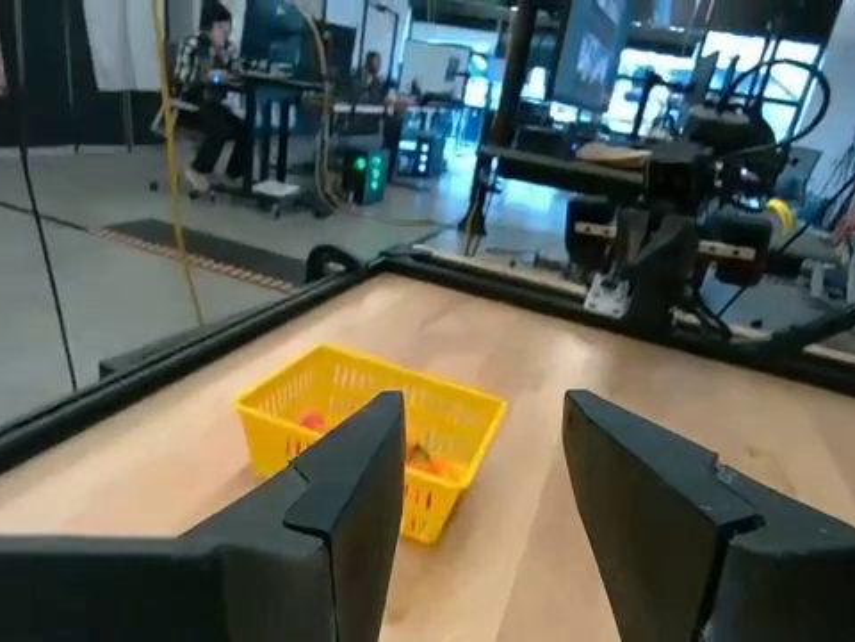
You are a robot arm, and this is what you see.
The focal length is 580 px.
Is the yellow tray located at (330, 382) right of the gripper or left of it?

left

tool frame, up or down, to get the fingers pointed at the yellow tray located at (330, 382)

down

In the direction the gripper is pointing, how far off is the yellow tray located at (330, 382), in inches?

approximately 11.8 inches

